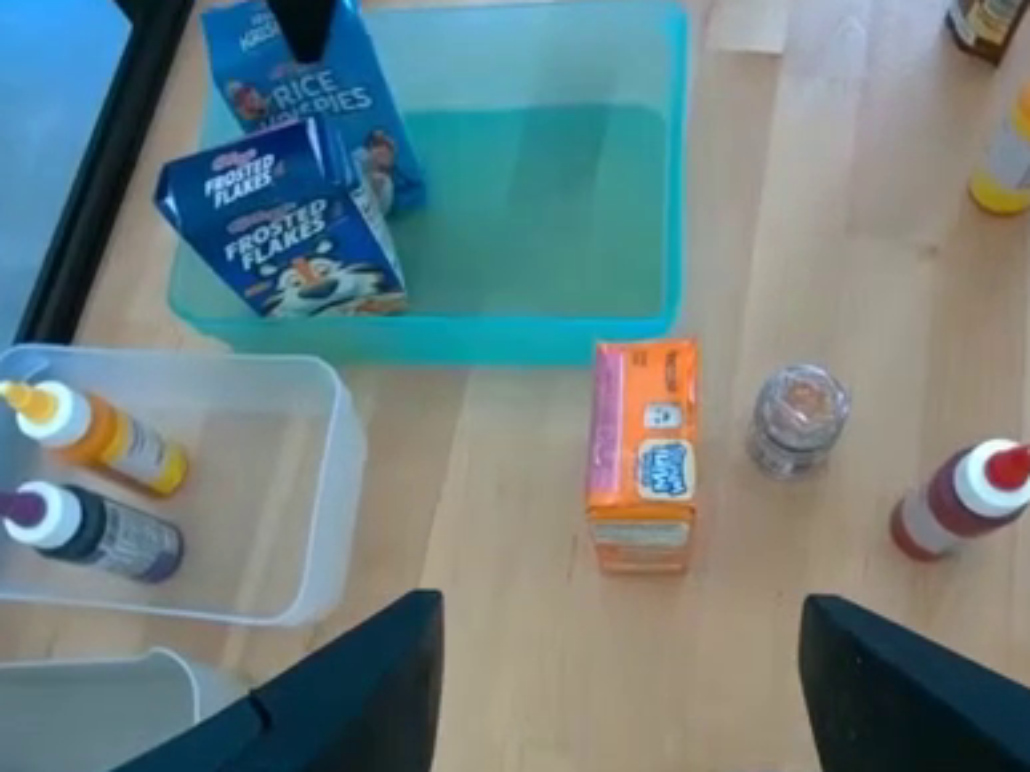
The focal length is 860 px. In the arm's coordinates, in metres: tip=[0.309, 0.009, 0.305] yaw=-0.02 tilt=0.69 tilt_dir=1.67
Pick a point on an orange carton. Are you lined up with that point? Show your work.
Orange carton: pixel (642, 475)
Spot straight below the gripper: (633, 737)
Offset right in the picture ≈ 0.007 m
Offset up in the picture ≈ 0.085 m
Picture right, in the arm's axes = (cos(yaw), sin(yaw)) = (cos(-0.02), sin(-0.02)) = (1.000, -0.020)
Picture up, in the arm's axes = (-sin(yaw), cos(yaw)) = (0.020, 1.000)
Move = offset right × picture right + offset up × picture up = 0.007 × (1.000, -0.020) + 0.085 × (0.020, 1.000) = (0.009, 0.085) m
New position = tip + move = (0.309, 0.009) + (0.009, 0.085) = (0.318, 0.094) m
Length of the move = √(0.009² + 0.085²) = 0.085 m
Lined up (within 0.02 m)? 0.085 ≥ 0.02, so no
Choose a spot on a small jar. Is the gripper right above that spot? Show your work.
Small jar: pixel (802, 408)
Spot straight below the gripper: (633, 737)
Offset right in the picture ≈ 0.080 m
Offset up in the picture ≈ 0.136 m
Picture right, in the arm's axes = (cos(yaw), sin(yaw)) = (cos(-0.02), sin(-0.02)) = (1.000, -0.020)
Picture up, in the arm's axes = (-sin(yaw), cos(yaw)) = (0.020, 1.000)
Move = offset right × picture right + offset up × picture up = 0.080 × (1.000, -0.020) + 0.136 × (0.020, 1.000) = (0.083, 0.134) m
New position = tip + move = (0.309, 0.009) + (0.083, 0.134) = (0.392, 0.143) m
Length of the move = √(0.083² + 0.134²) = 0.158 m
Lined up (within 0.02 m)? 0.158 ≥ 0.02, so no
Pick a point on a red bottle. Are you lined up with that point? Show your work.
Red bottle: pixel (978, 493)
Spot straight below the gripper: (633, 737)
Offset right in the picture ≈ 0.133 m
Offset up in the picture ≈ 0.083 m
Picture right, in the arm's axes = (cos(yaw), sin(yaw)) = (cos(-0.02), sin(-0.02)) = (1.000, -0.020)
Picture up, in the arm's axes = (-sin(yaw), cos(yaw)) = (0.020, 1.000)
Move = offset right × picture right + offset up × picture up = 0.133 × (1.000, -0.020) + 0.083 × (0.020, 1.000) = (0.135, 0.080) m
New position = tip + move = (0.309, 0.009) + (0.135, 0.080) = (0.444, 0.089) m
Length of the move = √(0.135² + 0.080²) = 0.157 m
Lined up (within 0.02 m)? 0.157 ≥ 0.02, so no
